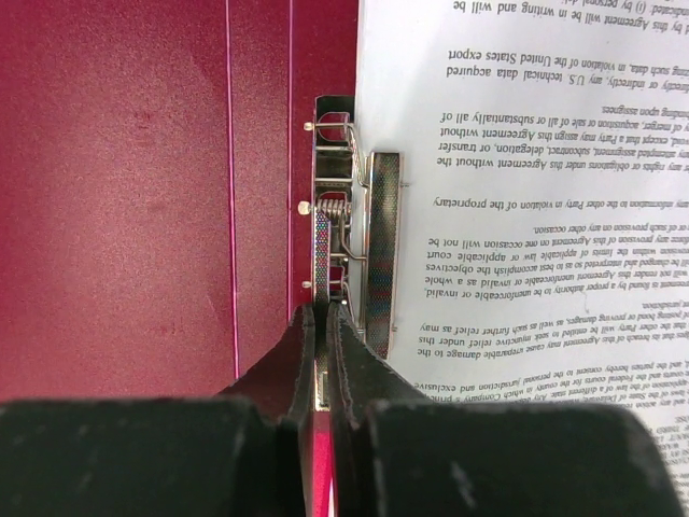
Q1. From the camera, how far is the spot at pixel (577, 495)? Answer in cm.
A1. Approx. 3.0 centimetres.

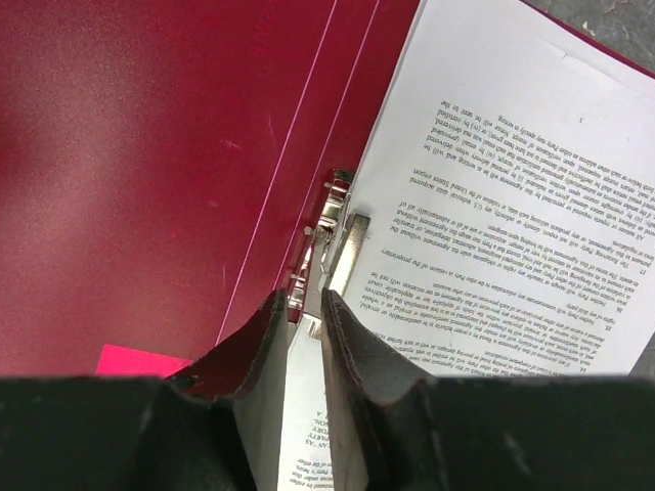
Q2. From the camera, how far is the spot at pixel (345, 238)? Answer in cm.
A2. Approx. 22.4 centimetres.

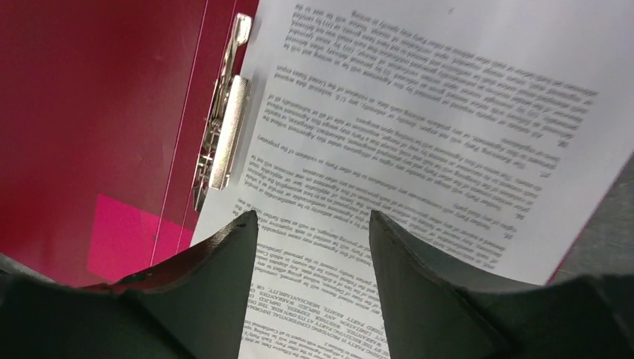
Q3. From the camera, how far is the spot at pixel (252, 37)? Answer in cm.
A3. Approx. 19.7 centimetres.

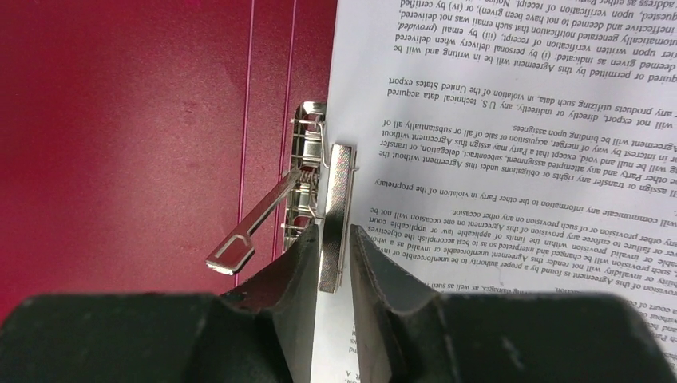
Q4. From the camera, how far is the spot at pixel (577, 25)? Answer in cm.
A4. Approx. 13.5 centimetres.

